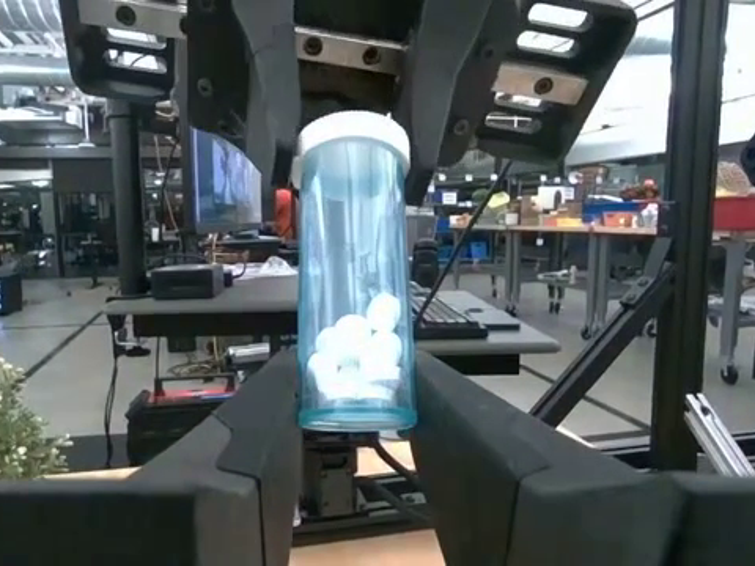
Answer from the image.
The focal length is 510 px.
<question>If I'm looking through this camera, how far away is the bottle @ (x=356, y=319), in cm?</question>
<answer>9.7 centimetres.</answer>
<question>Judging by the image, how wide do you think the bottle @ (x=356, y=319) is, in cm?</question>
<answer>2.2 centimetres.</answer>
